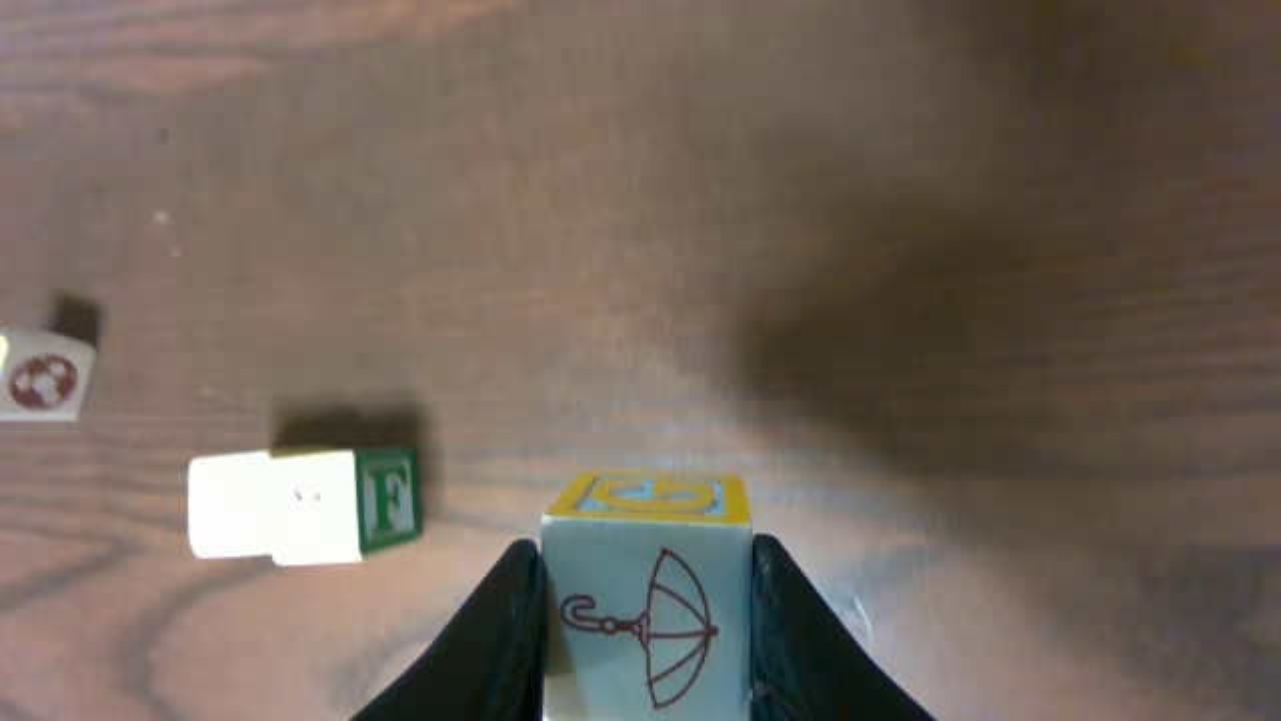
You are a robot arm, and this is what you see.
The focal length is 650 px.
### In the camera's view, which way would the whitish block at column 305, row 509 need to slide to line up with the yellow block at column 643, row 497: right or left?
Right

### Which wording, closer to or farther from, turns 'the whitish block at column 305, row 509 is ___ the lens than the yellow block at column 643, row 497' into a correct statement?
Farther from

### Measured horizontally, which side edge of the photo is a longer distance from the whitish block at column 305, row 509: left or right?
Right

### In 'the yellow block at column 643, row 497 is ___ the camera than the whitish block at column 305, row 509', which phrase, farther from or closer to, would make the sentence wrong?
Farther from

